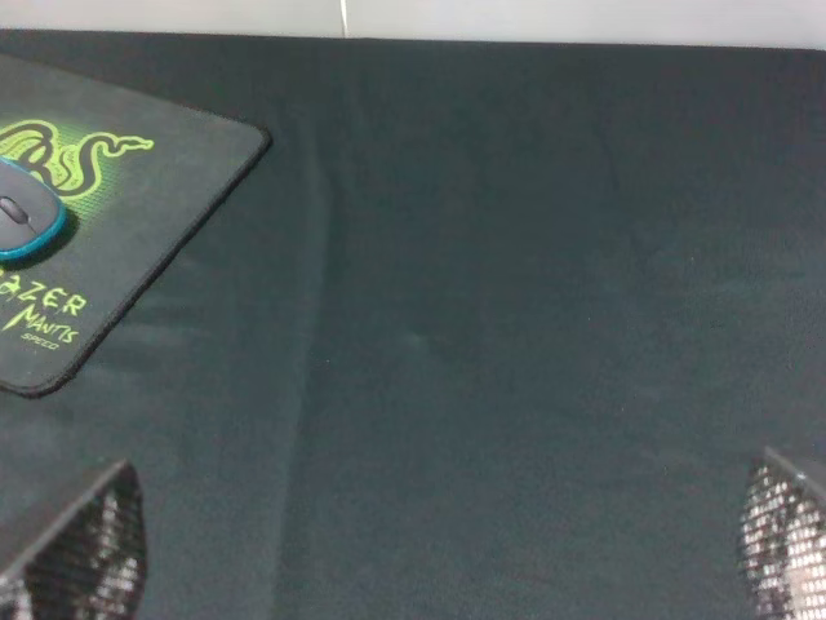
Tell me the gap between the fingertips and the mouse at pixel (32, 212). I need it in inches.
17.2 inches.

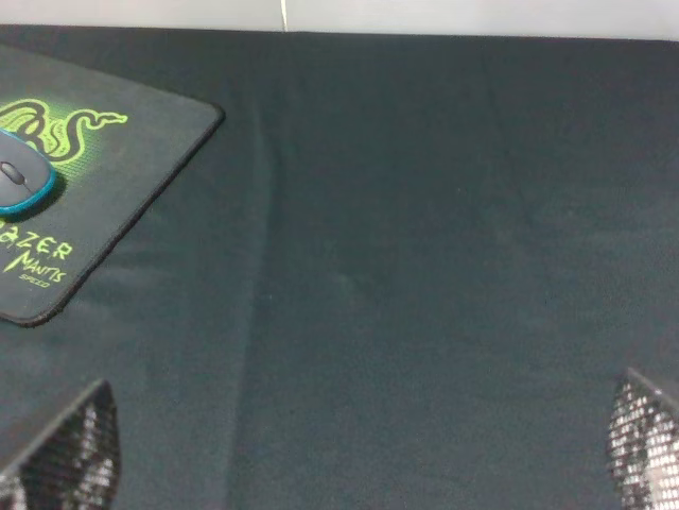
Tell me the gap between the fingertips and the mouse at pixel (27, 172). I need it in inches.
17.3 inches.

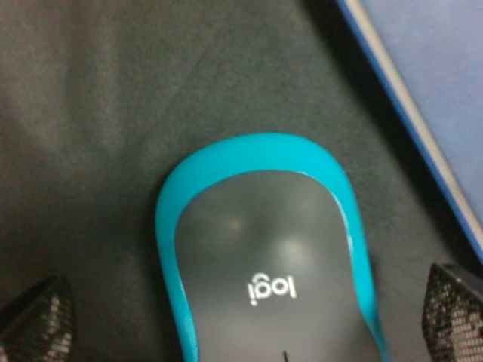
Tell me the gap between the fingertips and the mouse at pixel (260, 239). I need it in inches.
0.8 inches.

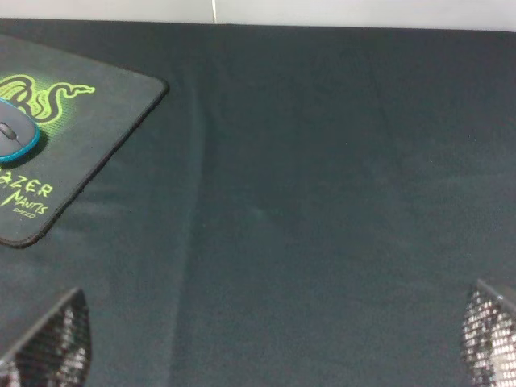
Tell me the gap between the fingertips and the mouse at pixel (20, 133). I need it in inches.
17.2 inches.

